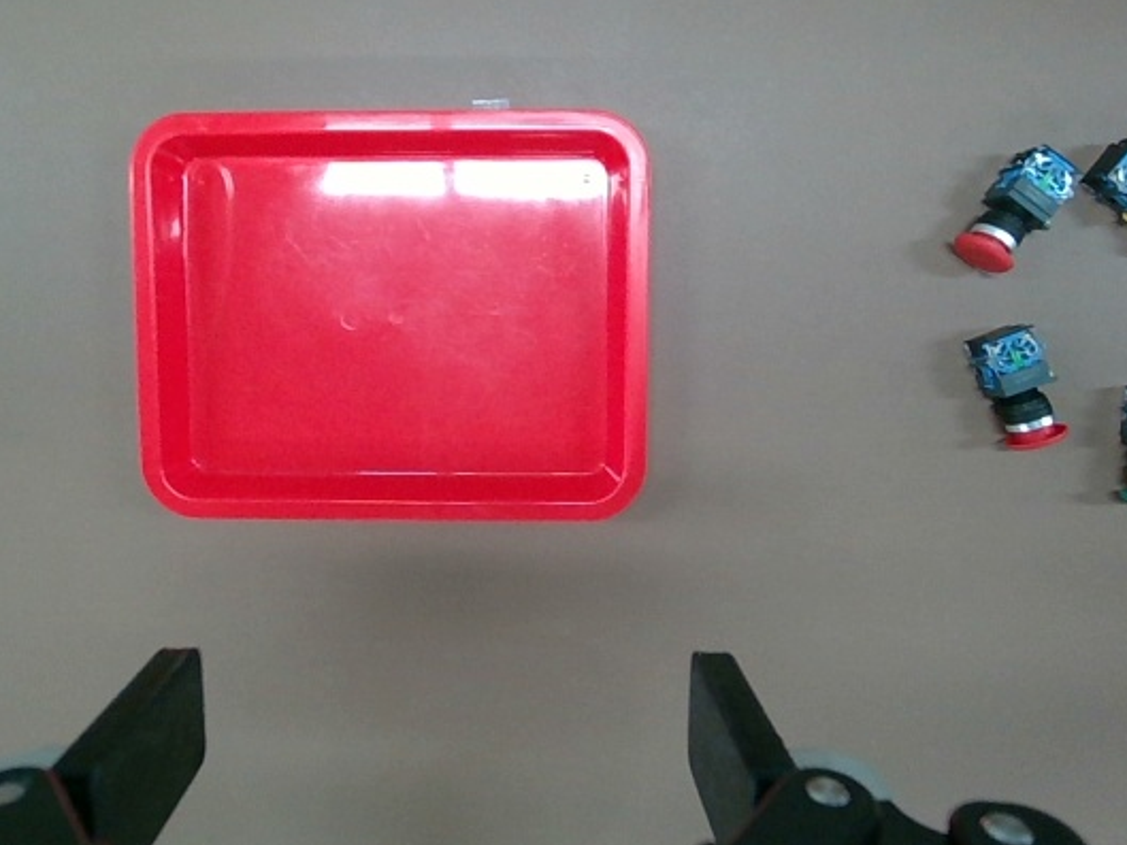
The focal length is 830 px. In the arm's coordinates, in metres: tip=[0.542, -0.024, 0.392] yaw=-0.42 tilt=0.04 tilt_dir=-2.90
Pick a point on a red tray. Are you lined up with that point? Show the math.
Red tray: pixel (393, 301)
Going straight down, the gripper lands at: (505, 383)
Error right in the image ≈ -0.075 m
Error up in the image ≈ 0.057 m
Image right, in the arm's axes = (cos(yaw), sin(yaw)) = (cos(-0.42), sin(-0.42)) = (0.913, -0.408)
Image up, in the arm's axes = (-sin(yaw), cos(yaw)) = (0.408, 0.913)
Move = error right · image right + error up · image up = -0.075 · (0.913, -0.408) + 0.057 · (0.408, 0.913) = (-0.045, 0.083) m
Target = tip + move = (0.542, -0.024) + (-0.045, 0.083) = (0.497, 0.059) m
Distance to move = √((-0.045)² + 0.083²) = 0.094 m
Lined up (within 0.02 m)? 0.094 ≥ 0.02, so no
